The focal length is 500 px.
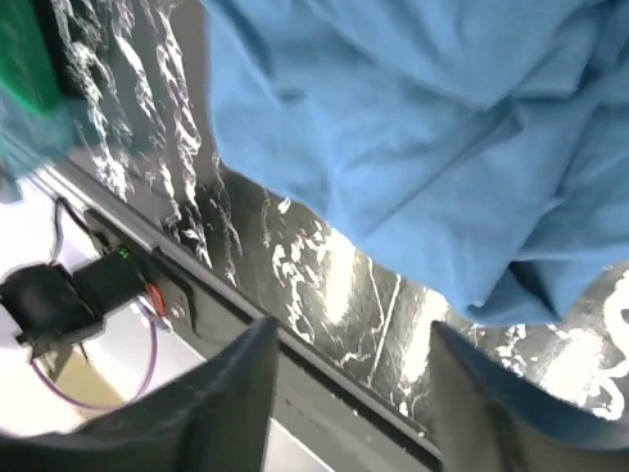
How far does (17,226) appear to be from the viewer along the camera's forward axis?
31.97 inches

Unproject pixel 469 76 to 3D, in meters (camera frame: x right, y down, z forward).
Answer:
(0.052, -0.054, 0.169)

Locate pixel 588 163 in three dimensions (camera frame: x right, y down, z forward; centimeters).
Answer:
(10.1, -2.7, 17.8)

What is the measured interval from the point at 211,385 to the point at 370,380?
1.027 ft

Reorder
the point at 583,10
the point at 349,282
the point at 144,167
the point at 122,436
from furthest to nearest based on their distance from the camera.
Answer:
1. the point at 144,167
2. the point at 349,282
3. the point at 583,10
4. the point at 122,436

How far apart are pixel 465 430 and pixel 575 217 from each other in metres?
0.131

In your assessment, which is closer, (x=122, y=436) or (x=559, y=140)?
(x=122, y=436)

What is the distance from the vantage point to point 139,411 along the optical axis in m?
0.082

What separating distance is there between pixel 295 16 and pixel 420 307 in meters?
0.185

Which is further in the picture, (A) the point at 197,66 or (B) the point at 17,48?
(B) the point at 17,48

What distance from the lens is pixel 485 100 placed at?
0.561 feet

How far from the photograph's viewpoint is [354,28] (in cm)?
18.3

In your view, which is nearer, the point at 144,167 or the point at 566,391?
the point at 566,391

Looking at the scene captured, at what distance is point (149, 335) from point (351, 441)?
0.372m

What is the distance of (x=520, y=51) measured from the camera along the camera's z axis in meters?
0.154

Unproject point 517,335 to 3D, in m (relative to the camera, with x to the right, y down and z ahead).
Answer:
(0.112, 0.055, 0.266)

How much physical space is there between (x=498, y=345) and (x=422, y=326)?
0.053 m

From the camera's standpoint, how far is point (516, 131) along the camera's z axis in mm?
168

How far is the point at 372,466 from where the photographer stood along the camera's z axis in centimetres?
44.0

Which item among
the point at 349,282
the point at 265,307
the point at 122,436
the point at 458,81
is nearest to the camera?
the point at 122,436

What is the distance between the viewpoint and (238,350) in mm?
116

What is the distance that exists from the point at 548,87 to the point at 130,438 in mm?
152

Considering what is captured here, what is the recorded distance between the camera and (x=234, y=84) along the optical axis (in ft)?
0.906
